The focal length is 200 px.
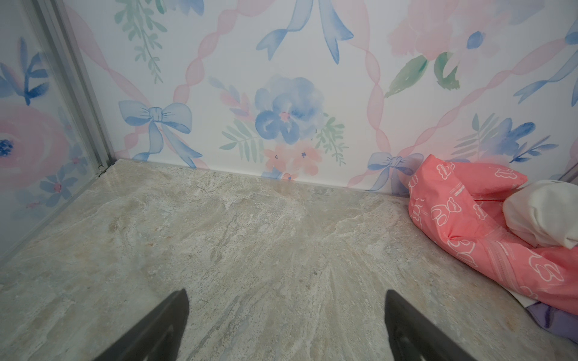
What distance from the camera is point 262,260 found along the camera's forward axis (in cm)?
32.5

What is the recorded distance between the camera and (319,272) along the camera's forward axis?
1.076ft

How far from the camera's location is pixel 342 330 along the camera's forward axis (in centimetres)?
26.9

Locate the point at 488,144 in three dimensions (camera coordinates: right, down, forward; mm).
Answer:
(510, -95, 506)

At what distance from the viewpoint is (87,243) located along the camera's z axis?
0.29 meters

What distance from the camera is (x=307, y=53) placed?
1.239 feet

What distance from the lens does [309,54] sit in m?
0.38

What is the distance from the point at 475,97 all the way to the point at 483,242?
291mm

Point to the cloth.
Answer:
[556, 320]

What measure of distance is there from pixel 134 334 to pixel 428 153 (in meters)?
0.62

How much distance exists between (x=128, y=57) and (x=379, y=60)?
46.5cm

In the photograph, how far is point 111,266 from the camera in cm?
27.6

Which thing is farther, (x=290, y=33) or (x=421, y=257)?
(x=421, y=257)

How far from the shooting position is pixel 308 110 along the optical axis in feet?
1.43

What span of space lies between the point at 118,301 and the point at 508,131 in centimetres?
82.2

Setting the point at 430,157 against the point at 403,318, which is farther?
the point at 430,157

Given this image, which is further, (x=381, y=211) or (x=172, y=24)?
(x=381, y=211)

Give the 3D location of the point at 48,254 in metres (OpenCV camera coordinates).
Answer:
(-0.320, 0.087, 0.273)
